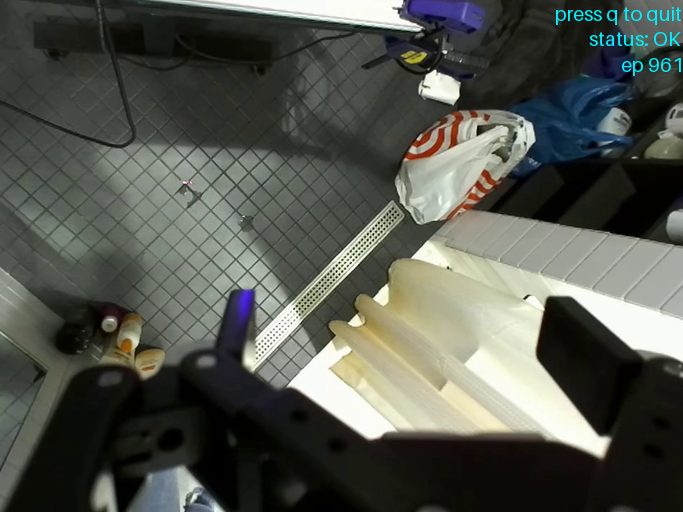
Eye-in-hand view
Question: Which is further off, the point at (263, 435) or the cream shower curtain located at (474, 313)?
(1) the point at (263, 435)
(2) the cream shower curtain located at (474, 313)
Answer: 2

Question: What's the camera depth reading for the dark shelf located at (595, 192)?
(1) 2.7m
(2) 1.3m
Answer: 2

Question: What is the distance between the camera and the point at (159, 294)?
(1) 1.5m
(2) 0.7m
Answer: 1

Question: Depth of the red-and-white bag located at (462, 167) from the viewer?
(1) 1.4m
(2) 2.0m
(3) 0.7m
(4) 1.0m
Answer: 1

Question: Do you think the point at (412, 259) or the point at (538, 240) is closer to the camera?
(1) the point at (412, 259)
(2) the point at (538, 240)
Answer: 2

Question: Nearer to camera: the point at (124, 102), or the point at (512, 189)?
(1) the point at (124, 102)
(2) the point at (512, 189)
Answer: 1

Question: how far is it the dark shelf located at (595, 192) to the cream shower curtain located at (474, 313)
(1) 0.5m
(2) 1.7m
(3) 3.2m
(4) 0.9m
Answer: 1

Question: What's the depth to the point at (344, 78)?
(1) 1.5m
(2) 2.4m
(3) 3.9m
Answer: 1

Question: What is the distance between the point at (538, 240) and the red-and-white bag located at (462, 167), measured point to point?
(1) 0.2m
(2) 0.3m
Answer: 2

